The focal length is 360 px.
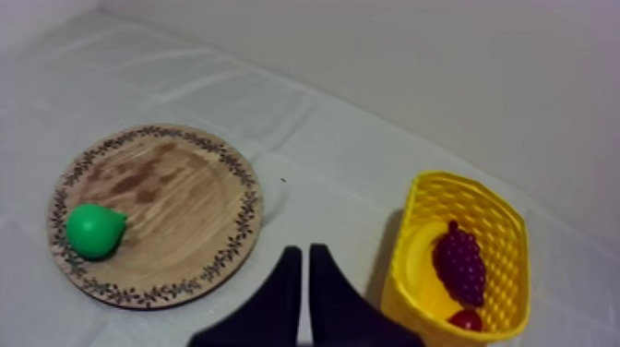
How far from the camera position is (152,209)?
0.436 meters

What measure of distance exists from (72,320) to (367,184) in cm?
45.2

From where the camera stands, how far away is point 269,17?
652 millimetres

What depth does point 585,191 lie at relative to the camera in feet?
1.866

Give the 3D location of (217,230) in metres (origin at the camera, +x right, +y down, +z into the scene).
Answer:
(-0.129, 0.069, 0.435)

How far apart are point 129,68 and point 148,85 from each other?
3.18 inches

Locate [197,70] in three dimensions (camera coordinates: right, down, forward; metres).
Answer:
(-0.241, -0.206, 0.660)

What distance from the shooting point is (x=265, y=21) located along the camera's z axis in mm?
661

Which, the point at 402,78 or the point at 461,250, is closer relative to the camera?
the point at 461,250

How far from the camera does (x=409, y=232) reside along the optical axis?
1.563 ft

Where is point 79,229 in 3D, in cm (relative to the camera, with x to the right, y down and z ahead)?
(-27.2, 6.2, 33.7)

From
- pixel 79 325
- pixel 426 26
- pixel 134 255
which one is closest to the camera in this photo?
pixel 79 325

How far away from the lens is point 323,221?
48.6 cm

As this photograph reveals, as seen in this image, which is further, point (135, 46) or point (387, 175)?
point (135, 46)

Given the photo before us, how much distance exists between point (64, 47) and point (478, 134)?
35.92 inches

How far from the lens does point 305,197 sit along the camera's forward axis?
508 mm

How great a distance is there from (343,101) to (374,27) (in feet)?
0.521

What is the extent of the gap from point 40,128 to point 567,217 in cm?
100.9

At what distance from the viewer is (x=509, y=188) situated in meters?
0.623

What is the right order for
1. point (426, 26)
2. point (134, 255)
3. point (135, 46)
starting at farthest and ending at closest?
1. point (135, 46)
2. point (426, 26)
3. point (134, 255)

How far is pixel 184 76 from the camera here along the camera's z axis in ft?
2.096

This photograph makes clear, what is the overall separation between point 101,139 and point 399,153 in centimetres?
49.8

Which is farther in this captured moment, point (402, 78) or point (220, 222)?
point (402, 78)
